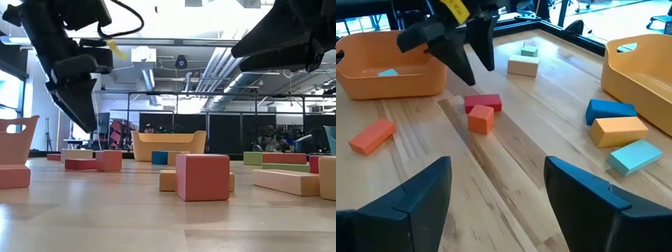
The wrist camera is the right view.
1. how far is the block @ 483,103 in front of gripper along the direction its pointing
The block @ 483,103: 0.262 metres.
